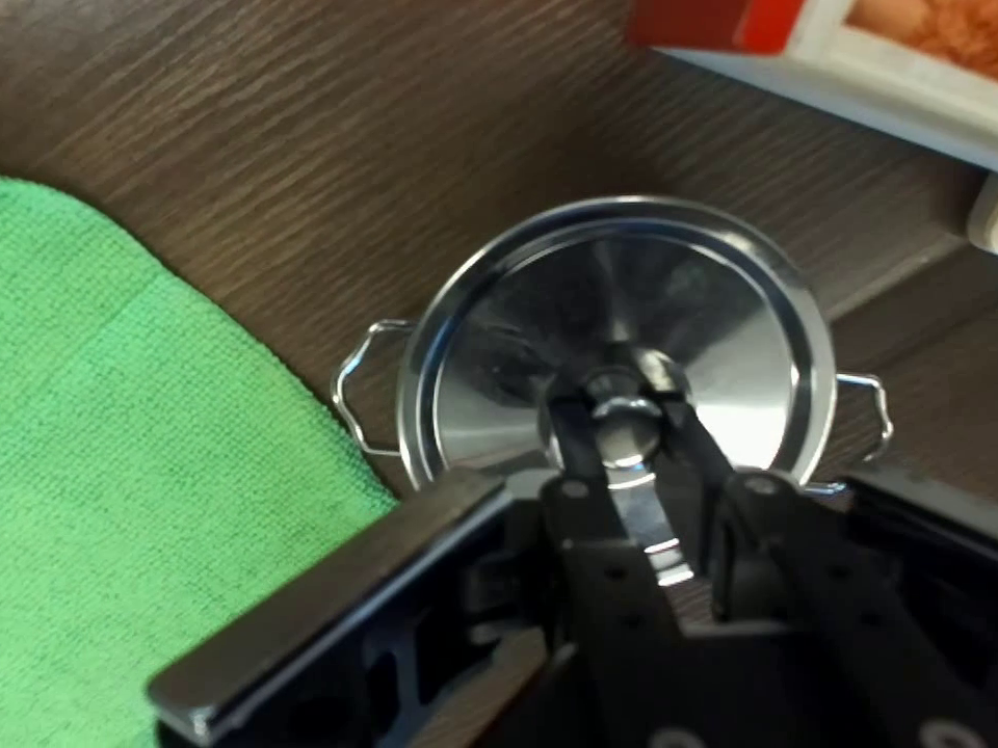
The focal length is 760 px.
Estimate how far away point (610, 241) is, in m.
0.174
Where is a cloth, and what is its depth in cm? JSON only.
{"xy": [104, 476], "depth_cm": 21.2}
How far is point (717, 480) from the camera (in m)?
0.131
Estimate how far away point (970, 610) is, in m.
0.103
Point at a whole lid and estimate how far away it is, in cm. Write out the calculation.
Location: (645, 276)
Opposite edges: (409, 342), (830, 337)
Span in pixels = √((830 − 409)² + (342 − 337)²) = 421 px
Physical span ≈ 10.1 cm
Depth = focal length × physical span ÷ span in pixels = 760 × 10.1 ÷ 421 = 18.2 cm
